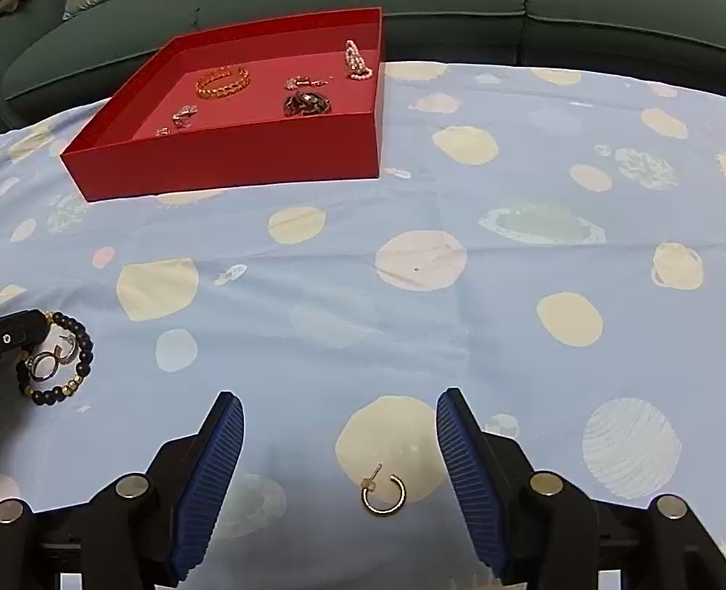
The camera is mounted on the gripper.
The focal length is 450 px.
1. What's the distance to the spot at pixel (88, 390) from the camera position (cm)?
19.8 centimetres
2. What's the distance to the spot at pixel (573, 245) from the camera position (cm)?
22.7 centimetres
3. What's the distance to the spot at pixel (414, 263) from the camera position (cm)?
23.0 centimetres
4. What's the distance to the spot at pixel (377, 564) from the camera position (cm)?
14.2 centimetres
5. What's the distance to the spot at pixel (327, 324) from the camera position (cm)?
21.2 centimetres
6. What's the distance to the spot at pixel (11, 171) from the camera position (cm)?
37.0 centimetres
